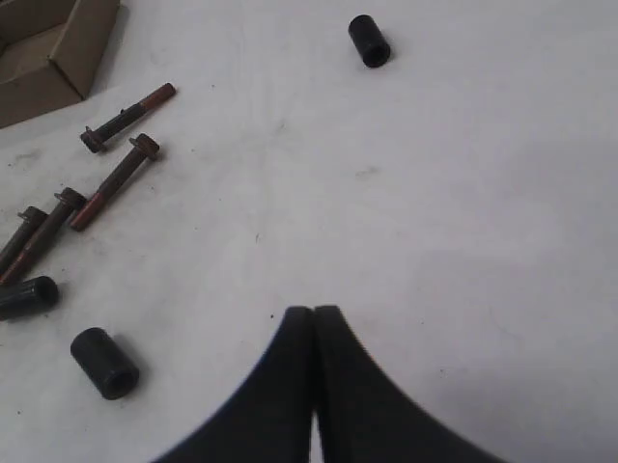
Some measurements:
**Question:** Which is nearest the camera out of the spot at pixel (447, 395) and the spot at pixel (535, 179)? Reply in plain English.
**Answer:** The spot at pixel (447, 395) is closest.

**Question:** How do the spot at pixel (369, 204) and the spot at pixel (165, 37) compare, which is closer to the camera? Reply in plain English.
**Answer:** The spot at pixel (369, 204).

**Question:** Calculate the distance from the spot at pixel (535, 179) to the spot at pixel (367, 129). Roughly is fine. Reply in plain English.
**Answer:** Best guess: 9 cm.

**Question:** Estimate how far from the lens the spot at pixel (59, 249) is. Roughly is fine. Reply in plain English.
**Answer:** The camera is 28 cm from the spot at pixel (59, 249).

**Question:** Say which is more distant from the camera: the spot at pixel (367, 129) or the spot at pixel (294, 439). Reply in plain English.
**Answer:** I think the spot at pixel (367, 129).

**Question:** If I drew a straight line from the spot at pixel (59, 249) to the spot at pixel (165, 37), how long would it be? Roughly is fine. Reply in plain English.
**Answer:** Straight line: 20 cm.

